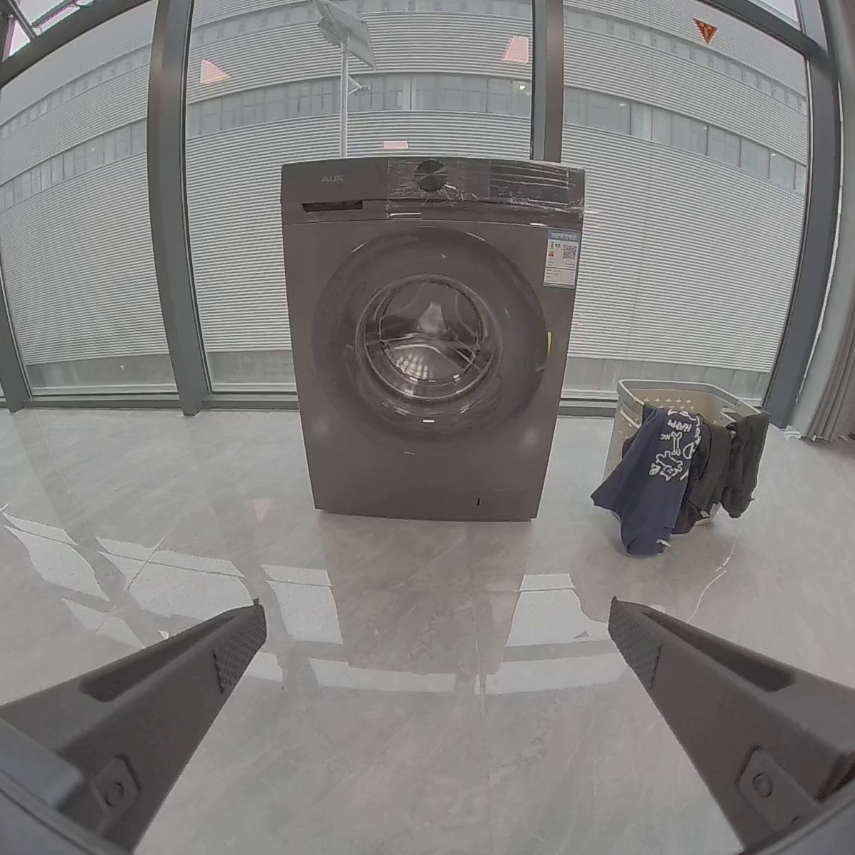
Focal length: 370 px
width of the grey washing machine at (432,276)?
582 millimeters

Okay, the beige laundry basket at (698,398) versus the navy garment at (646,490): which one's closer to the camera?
the navy garment

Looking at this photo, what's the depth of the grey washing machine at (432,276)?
694 millimeters

